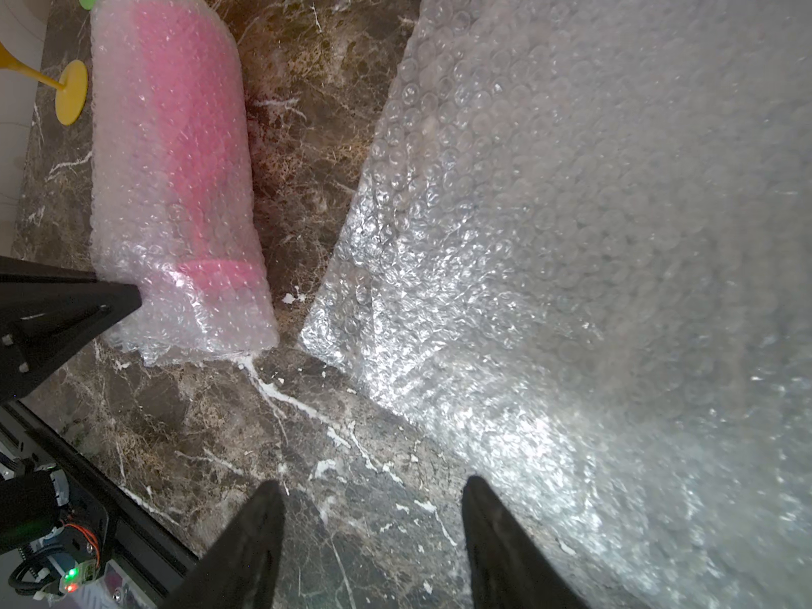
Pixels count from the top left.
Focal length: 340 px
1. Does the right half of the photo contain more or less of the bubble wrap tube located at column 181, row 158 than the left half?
less
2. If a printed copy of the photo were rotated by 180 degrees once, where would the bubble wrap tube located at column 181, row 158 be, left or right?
right
